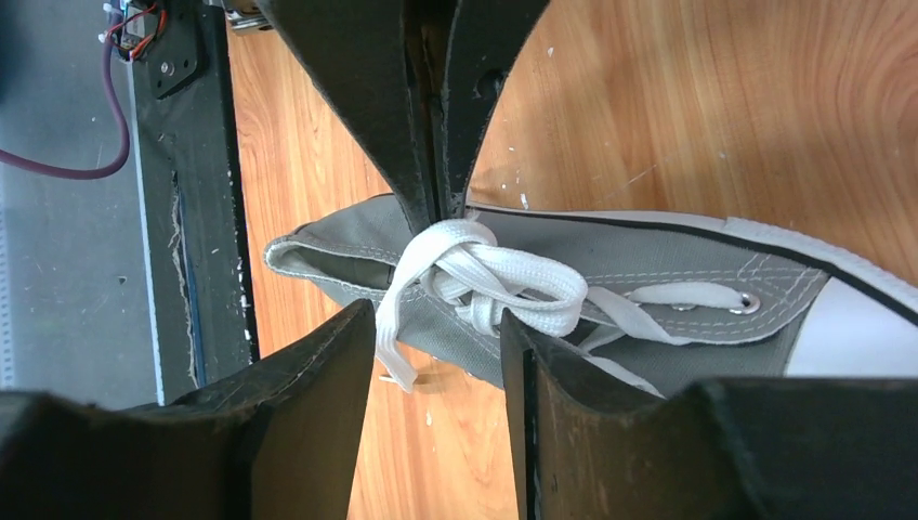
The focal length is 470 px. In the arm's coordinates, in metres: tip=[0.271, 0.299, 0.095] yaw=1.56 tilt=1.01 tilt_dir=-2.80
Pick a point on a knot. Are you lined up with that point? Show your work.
Knot: at (477, 272)
Where the gripper would land if it went straight down: (454, 310)
Offset right in the image ≈ 0.019 m
Offset up in the image ≈ 0.013 m
Image right, in the arm's axes = (cos(yaw), sin(yaw)) = (cos(1.56), sin(1.56)) = (0.011, 1.000)
Image up, in the arm's axes = (-sin(yaw), cos(yaw)) = (-1.000, 0.011)
Move = offset right × image right + offset up × image up = 0.019 × (0.011, 1.000) + 0.013 × (-1.000, 0.011) = (-0.013, 0.019) m
Goal = tip + move = (0.271, 0.299) + (-0.013, 0.019) = (0.258, 0.318) m
Length of the move = √((-0.013)² + 0.019²) = 0.023 m
Lined up (within 0.02 m)? 0.023 ≥ 0.02, so no
